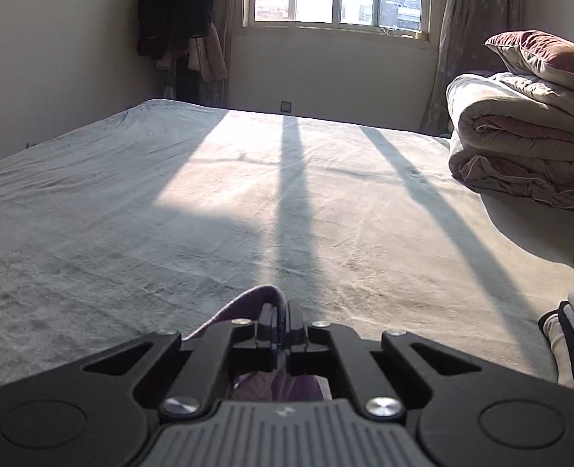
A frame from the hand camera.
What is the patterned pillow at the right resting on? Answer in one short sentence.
The pillow is resting on a stack of folded bedding.
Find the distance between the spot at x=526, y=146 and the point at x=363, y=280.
68.1 cm.
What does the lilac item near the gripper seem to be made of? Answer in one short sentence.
It seems to be made of soft fabric.
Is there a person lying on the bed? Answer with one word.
No
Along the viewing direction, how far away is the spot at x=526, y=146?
75.9 cm.
